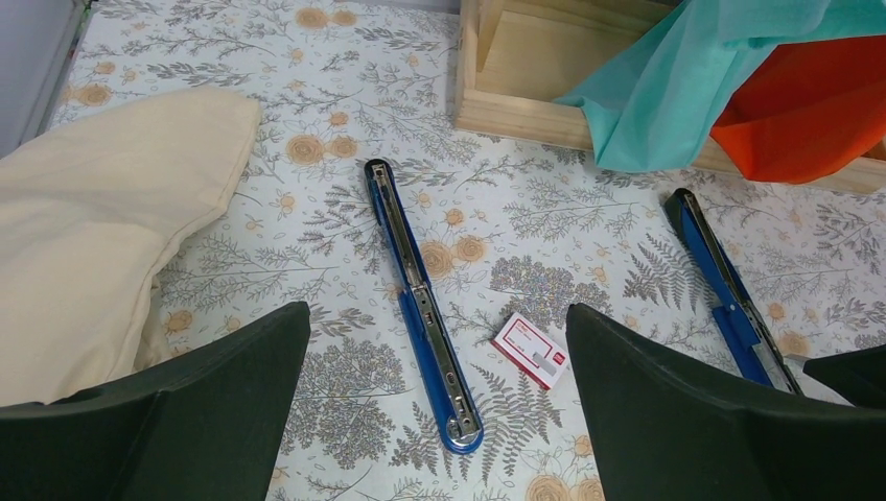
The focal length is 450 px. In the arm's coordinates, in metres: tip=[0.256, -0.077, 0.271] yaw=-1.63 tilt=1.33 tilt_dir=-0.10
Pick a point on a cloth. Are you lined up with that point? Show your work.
Cloth: at (650, 99)
Going straight down, the gripper lands at: (392, 410)
Offset right in the image ≈ 0.237 m
Offset up in the image ≈ 0.288 m
Image right, in the arm's axes = (cos(yaw), sin(yaw)) = (cos(-1.63), sin(-1.63)) = (-0.059, -0.998)
Image up, in the arm's axes = (-sin(yaw), cos(yaw)) = (0.998, -0.059)
Move = offset right × image right + offset up × image up = 0.237 × (-0.059, -0.998) + 0.288 × (0.998, -0.059) = (0.273, -0.254) m
Target = tip + move = (0.256, -0.077) + (0.273, -0.254) = (0.529, -0.331) m
Length of the move = √(0.273² + (-0.254)²) = 0.373 m
Lined up (within 0.02 m)? 0.373 ≥ 0.02, so no
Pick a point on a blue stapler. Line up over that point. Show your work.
Blue stapler: at (764, 370)
Going straight down, the gripper lands at: (392, 410)
Offset right in the image ≈ 0.367 m
Offset up in the image ≈ 0.042 m
Image right, in the arm's axes = (cos(yaw), sin(yaw)) = (cos(-1.63), sin(-1.63)) = (-0.059, -0.998)
Image up, in the arm's axes = (-sin(yaw), cos(yaw)) = (0.998, -0.059)
Move = offset right × image right + offset up × image up = 0.367 × (-0.059, -0.998) + 0.042 × (0.998, -0.059) = (0.020, -0.369) m
Target = tip + move = (0.256, -0.077) + (0.020, -0.369) = (0.276, -0.446) m
Length of the move = √(0.020² + (-0.369)²) = 0.370 m
Lined up before moving (within 0.02 m)? 0.370 ≥ 0.02, so no
